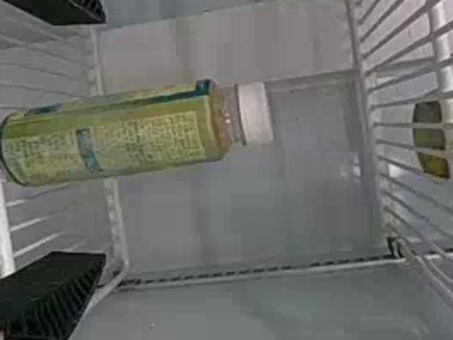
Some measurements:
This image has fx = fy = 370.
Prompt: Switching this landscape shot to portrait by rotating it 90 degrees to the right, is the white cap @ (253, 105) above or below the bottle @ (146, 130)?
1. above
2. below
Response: 2.

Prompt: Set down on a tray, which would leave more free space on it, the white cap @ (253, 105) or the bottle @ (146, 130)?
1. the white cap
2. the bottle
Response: 1.

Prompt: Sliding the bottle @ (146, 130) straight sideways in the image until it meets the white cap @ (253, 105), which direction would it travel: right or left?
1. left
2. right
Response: 2.

